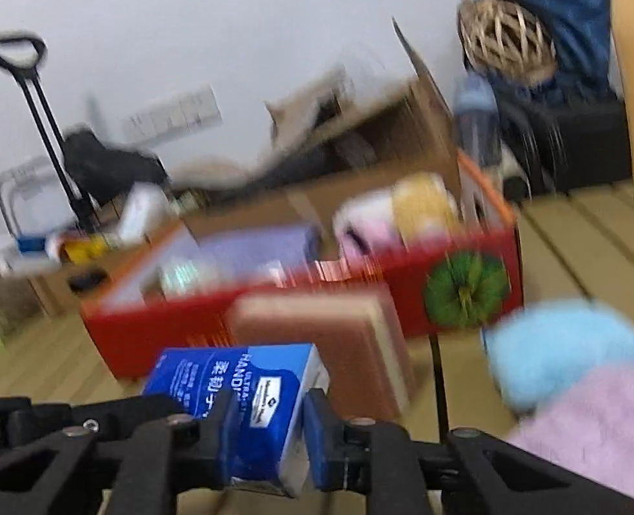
estimated depth of point column 149, row 272: 45.4 centimetres
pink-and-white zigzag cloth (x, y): no pink-and-white zigzag cloth in this image
blue tissue pack pixel: column 250, row 402
